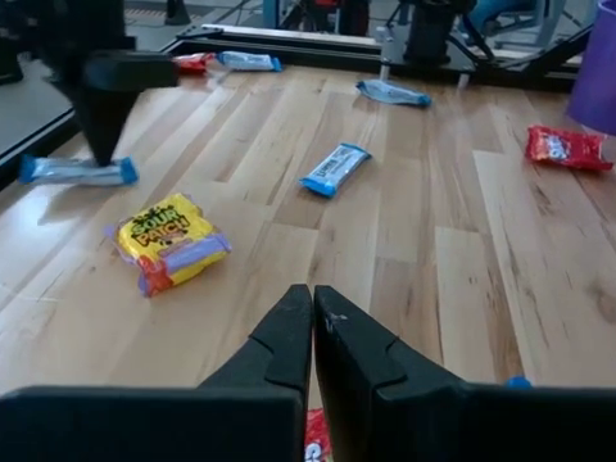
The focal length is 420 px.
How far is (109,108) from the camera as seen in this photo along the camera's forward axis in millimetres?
325

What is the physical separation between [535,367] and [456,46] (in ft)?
1.702

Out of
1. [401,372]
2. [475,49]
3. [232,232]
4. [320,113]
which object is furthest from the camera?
[475,49]

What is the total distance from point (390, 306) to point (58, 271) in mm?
225

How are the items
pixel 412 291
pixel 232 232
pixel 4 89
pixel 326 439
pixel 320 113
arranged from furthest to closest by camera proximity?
pixel 4 89 > pixel 320 113 > pixel 232 232 > pixel 412 291 > pixel 326 439

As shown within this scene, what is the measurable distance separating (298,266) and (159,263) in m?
0.094

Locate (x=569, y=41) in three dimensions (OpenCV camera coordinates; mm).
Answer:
(337, -245, 564)

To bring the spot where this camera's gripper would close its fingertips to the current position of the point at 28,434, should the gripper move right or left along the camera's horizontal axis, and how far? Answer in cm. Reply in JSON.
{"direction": "left", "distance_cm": 2.5}

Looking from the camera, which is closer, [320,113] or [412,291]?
[412,291]

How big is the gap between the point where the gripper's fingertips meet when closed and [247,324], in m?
0.151

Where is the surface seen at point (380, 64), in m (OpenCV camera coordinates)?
(0.102, -0.237, 0.603)

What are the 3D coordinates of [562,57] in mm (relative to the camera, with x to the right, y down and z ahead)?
(334, -229, 573)

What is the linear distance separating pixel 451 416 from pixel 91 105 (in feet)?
1.141

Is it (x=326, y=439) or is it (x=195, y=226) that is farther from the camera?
(x=195, y=226)

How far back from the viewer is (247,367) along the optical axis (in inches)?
2.45

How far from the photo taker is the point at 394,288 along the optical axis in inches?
11.18

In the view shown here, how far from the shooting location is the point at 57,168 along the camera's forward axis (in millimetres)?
339

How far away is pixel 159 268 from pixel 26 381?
94 mm

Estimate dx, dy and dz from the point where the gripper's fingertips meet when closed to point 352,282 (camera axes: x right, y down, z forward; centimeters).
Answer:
(2.8, 1.5, 17.4)

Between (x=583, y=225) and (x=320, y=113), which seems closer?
(x=583, y=225)

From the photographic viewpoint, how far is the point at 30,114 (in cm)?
237.1

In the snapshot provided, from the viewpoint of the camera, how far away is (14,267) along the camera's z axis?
0.886 feet

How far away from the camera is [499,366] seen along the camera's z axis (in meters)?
0.242

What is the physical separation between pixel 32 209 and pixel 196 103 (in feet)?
0.794

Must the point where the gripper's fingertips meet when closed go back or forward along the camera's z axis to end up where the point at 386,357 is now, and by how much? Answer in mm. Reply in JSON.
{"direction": "back", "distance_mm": 42}

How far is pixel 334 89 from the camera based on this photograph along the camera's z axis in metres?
0.557

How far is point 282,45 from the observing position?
0.644m
